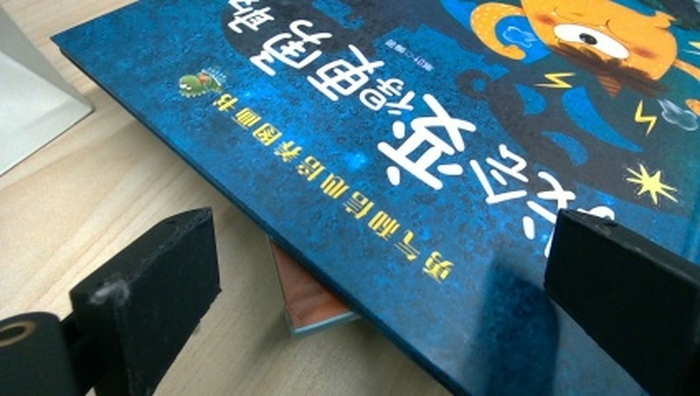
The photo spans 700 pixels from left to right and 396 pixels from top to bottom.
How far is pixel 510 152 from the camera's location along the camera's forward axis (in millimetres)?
117

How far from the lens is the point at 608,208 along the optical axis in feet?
0.351

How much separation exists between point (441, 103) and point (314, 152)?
0.053m

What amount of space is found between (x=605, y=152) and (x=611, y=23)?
4.08 inches

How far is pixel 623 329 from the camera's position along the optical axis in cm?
7.0

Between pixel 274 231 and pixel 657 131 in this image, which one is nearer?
pixel 274 231

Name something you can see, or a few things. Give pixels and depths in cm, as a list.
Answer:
- thin salmon-edged book (306,301): 9.7 cm

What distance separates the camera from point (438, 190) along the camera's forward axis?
104 mm

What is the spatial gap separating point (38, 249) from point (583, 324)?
0.167 m

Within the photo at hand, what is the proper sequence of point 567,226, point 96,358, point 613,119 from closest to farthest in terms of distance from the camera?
point 96,358 → point 567,226 → point 613,119

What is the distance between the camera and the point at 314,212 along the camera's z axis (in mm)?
95

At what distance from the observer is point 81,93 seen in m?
0.160

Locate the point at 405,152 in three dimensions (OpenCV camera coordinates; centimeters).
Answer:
(1.7, -1.4, 11.0)

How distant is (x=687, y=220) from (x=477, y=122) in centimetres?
6.8

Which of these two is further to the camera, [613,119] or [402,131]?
[613,119]

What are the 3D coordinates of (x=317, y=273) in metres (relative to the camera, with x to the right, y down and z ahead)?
(-0.008, 0.019, 0.090)

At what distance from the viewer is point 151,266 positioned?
0.061 metres

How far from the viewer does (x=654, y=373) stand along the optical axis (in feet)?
0.212
